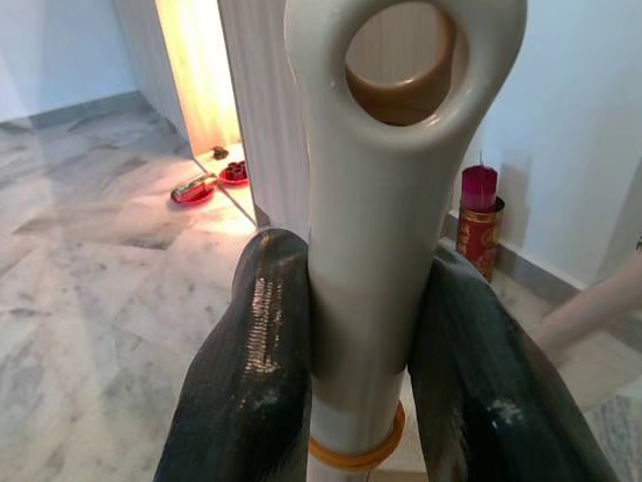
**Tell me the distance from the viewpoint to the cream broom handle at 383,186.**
Its depth is about 2.5 in.

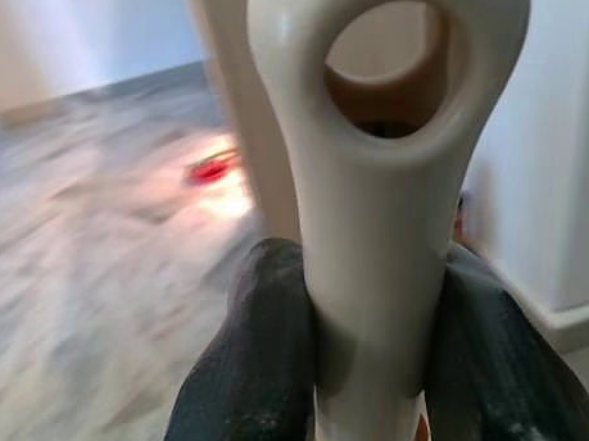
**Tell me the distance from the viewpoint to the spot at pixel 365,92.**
Its depth is about 2.5 in.

